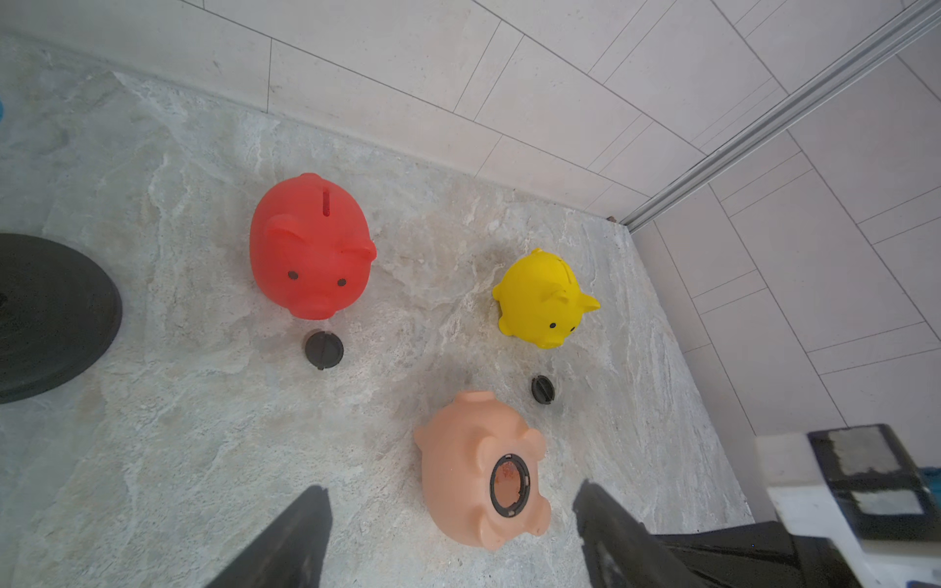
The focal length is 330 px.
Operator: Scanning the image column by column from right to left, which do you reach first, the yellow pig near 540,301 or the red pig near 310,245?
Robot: The yellow pig
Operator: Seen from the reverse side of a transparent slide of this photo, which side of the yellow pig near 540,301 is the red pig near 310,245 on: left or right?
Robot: Right
